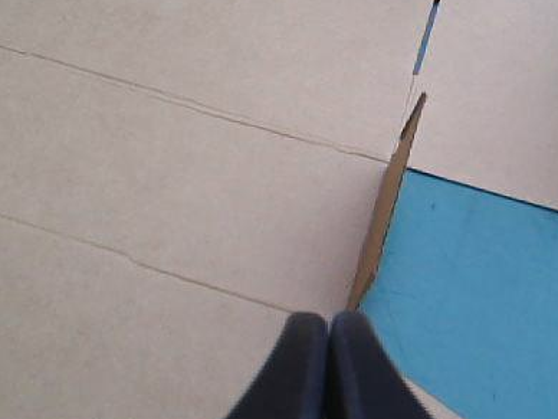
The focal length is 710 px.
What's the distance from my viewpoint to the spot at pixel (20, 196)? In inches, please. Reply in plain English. It's 16.0 in away.
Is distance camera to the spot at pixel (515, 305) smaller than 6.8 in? Nope.
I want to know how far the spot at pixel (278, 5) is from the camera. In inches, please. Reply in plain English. Its depth is about 17.6 in.
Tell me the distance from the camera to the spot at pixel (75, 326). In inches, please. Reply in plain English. Around 15.0 in.
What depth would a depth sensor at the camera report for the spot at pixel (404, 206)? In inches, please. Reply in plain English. I'd estimate 15.7 in.
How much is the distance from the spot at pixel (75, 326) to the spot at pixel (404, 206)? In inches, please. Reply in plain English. Around 7.4 in.
